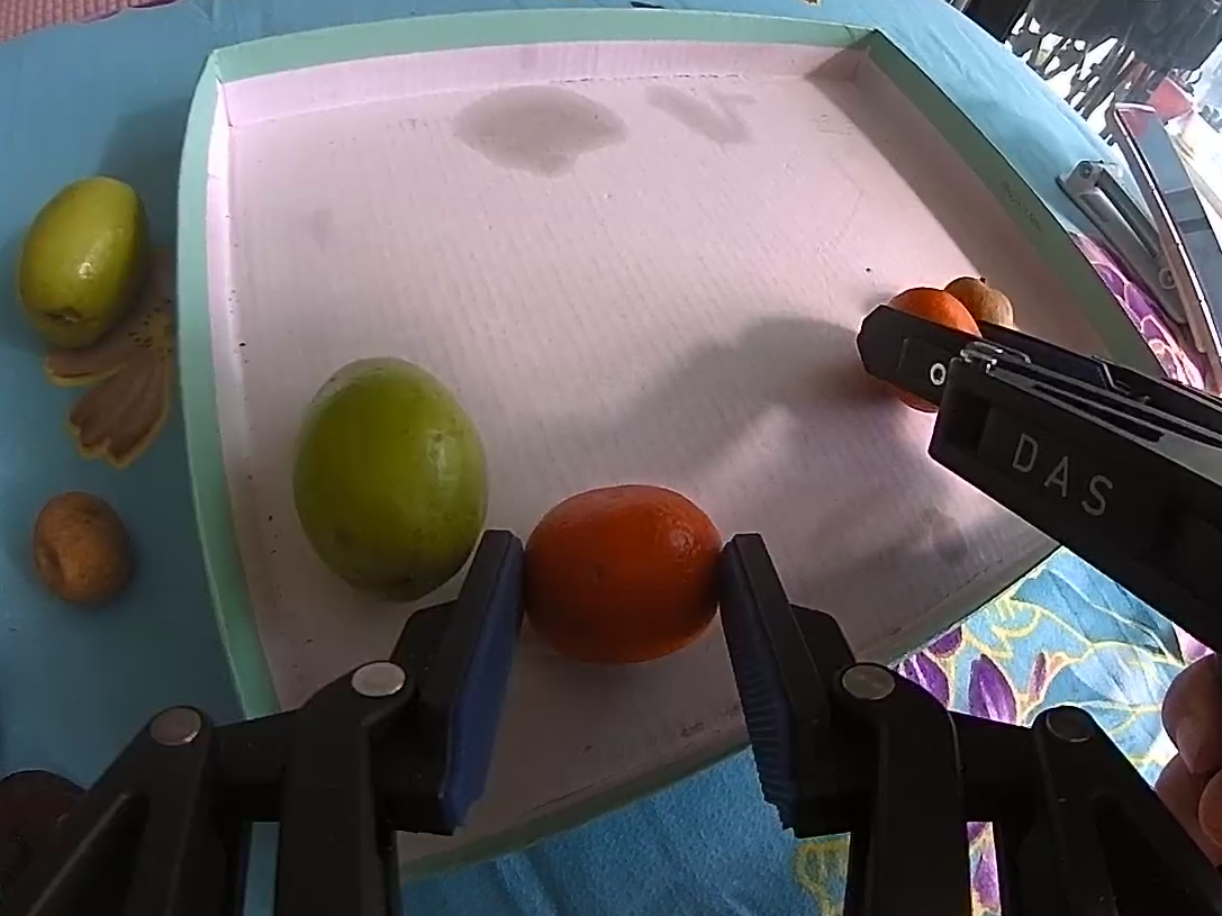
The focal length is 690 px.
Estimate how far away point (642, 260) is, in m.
0.20
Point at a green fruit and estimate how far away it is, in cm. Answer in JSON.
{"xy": [391, 481], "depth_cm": 11.5}
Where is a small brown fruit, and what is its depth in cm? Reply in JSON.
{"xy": [80, 537], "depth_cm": 10.9}
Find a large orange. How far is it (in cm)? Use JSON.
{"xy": [623, 562], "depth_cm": 10.9}
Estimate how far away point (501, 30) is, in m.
0.22
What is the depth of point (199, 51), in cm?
22.2
